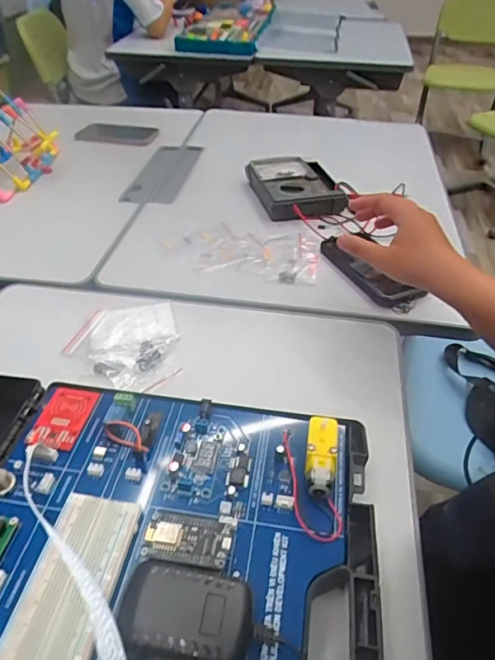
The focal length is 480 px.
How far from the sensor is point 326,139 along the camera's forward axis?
1.095m

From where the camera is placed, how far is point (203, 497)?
0.365m

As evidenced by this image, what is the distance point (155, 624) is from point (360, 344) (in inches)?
13.81

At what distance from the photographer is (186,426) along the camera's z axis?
0.401 m

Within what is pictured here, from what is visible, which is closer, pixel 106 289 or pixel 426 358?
pixel 106 289

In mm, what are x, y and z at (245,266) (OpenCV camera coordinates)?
(-3, -83, 632)

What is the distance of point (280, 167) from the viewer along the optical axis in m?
0.774

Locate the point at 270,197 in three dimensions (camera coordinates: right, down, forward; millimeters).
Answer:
(34, -201, 734)

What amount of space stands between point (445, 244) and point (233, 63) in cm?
122.4

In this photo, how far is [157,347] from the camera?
526 millimetres

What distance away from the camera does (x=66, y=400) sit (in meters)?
0.431

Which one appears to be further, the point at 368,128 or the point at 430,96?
the point at 430,96

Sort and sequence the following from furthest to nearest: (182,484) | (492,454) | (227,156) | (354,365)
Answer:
1. (227,156)
2. (492,454)
3. (354,365)
4. (182,484)

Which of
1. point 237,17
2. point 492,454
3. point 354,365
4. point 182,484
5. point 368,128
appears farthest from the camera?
point 237,17

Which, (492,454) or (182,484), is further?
(492,454)

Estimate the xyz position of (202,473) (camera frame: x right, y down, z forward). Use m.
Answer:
(-0.035, 0.112, 0.378)

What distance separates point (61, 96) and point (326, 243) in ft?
5.684

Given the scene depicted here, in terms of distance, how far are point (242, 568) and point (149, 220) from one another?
1.794ft

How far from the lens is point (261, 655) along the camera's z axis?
29.1cm

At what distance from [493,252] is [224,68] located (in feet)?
3.266

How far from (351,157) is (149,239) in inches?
26.26

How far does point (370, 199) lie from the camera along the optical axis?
493 mm

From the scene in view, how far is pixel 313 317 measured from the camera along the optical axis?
22.37 inches
